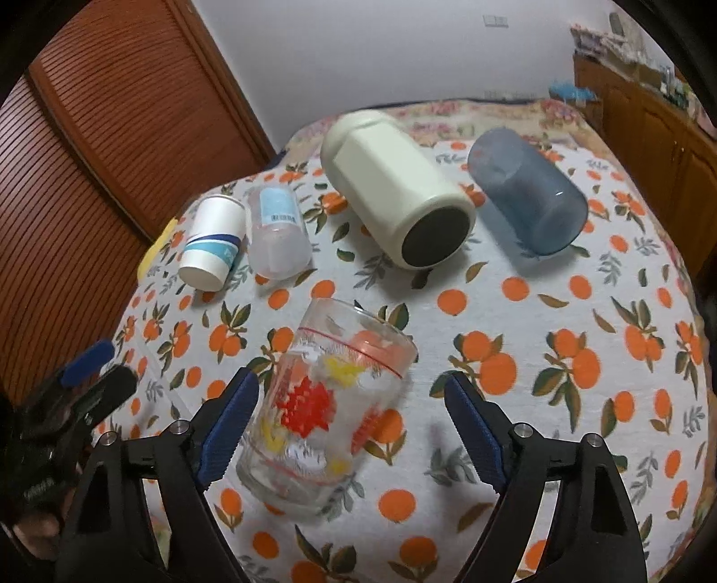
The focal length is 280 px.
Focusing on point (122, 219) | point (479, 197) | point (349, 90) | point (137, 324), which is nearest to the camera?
point (479, 197)

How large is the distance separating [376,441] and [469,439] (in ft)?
0.247

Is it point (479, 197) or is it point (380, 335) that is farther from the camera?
point (479, 197)

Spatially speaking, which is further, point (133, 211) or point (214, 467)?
point (133, 211)

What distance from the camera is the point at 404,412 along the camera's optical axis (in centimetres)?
14.9

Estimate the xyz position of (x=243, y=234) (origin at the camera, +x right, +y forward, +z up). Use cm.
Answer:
(-11.4, 27.3, 6.6)

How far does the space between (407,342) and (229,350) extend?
155 mm

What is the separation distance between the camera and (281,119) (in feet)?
6.159

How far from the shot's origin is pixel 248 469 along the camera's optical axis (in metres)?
0.105

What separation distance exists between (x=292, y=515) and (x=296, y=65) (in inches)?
89.49

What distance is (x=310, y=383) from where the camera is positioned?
11.4 cm

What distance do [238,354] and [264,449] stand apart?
117mm

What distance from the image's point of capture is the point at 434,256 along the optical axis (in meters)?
0.186

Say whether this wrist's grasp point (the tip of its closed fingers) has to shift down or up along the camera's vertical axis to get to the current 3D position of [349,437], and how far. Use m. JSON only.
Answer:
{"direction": "down", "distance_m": 0.028}

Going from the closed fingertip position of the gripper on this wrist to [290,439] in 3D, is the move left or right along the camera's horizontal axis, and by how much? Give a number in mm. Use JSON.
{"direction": "left", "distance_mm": 27}

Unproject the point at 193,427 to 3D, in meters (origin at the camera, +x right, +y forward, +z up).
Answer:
(-0.050, 0.071, -0.041)

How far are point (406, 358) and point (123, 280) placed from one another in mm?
858

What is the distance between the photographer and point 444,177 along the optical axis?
0.511 ft

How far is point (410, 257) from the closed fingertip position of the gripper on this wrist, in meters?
0.088

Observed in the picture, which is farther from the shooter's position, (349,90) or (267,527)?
(349,90)

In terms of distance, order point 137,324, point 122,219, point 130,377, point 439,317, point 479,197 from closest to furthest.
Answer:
point 130,377 < point 439,317 < point 479,197 < point 137,324 < point 122,219

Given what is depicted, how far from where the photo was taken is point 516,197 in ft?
0.525

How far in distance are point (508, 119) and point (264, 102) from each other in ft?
6.018

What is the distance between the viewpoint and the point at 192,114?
0.751 m

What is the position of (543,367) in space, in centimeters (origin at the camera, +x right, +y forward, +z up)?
(11.7, 13.4, -4.3)

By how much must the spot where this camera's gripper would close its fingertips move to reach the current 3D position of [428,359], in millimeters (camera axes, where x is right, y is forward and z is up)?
(47, 34, -2)

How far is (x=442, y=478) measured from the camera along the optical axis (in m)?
0.121
